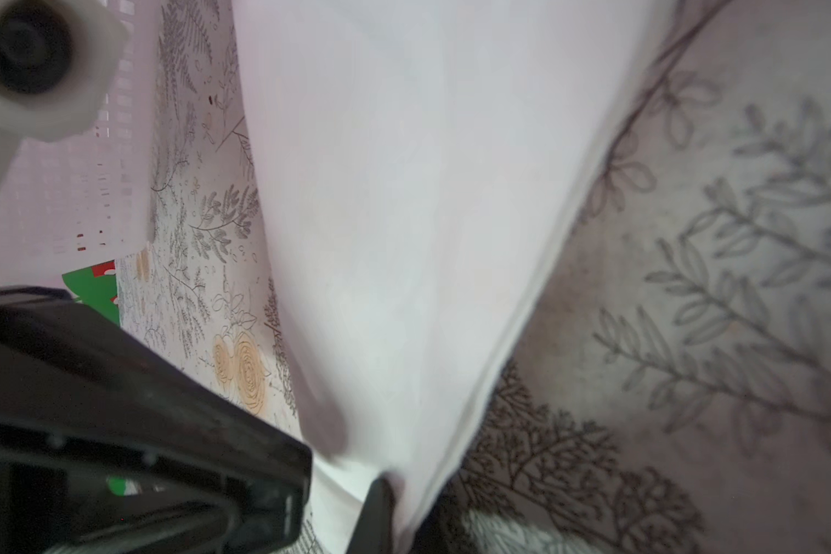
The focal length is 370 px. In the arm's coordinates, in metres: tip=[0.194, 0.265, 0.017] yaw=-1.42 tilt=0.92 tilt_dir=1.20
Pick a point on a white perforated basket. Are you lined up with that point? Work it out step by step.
White perforated basket: at (69, 209)
Going straight down, the gripper lands at: (415, 490)
Offset right in the picture ≈ -0.281 m
Offset up in the picture ≈ 0.095 m
Picture right, in the arm's axes = (cos(yaw), sin(yaw)) = (cos(-1.42), sin(-1.42)) = (0.150, -0.989)
Picture up, in the arm's axes = (-sin(yaw), cos(yaw)) = (0.989, 0.150)
Move = offset right × picture right + offset up × picture up = -0.281 × (0.150, -0.989) + 0.095 × (0.989, 0.150) = (0.052, 0.292) m
New position = tip + move = (0.194, 0.265) + (0.052, 0.292) = (0.246, 0.557) m
Distance to move = √(0.052² + 0.292²) = 0.297 m
Lined up (within 0.02 m)? 0.297 ≥ 0.02, so no
